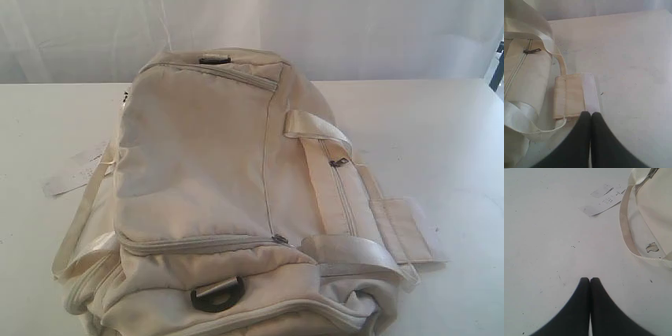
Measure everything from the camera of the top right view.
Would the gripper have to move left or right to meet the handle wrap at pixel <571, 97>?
left

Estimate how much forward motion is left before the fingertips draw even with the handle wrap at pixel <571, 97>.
7.5 in

